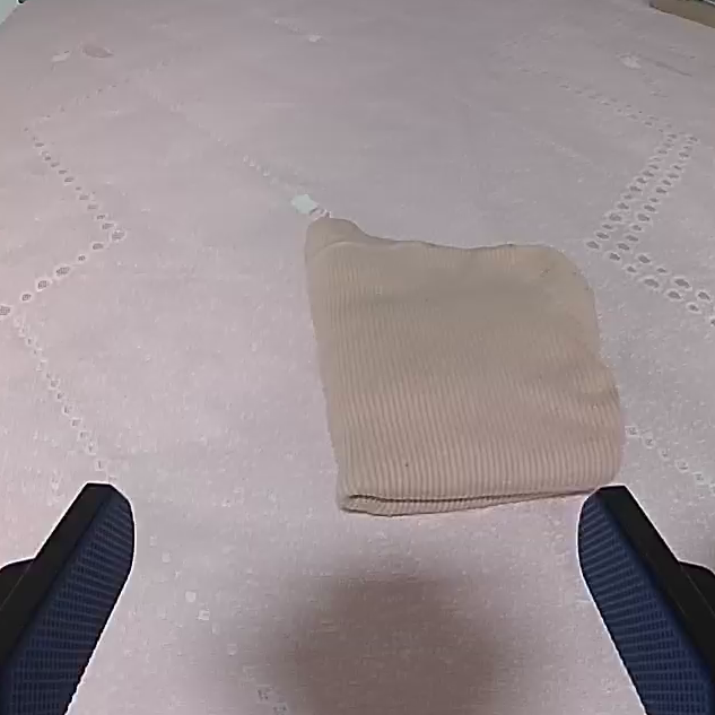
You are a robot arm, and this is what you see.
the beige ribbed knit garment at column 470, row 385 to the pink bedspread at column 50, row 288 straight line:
40.2 centimetres
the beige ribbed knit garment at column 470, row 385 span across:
19.9 centimetres
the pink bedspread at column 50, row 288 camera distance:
61.3 centimetres
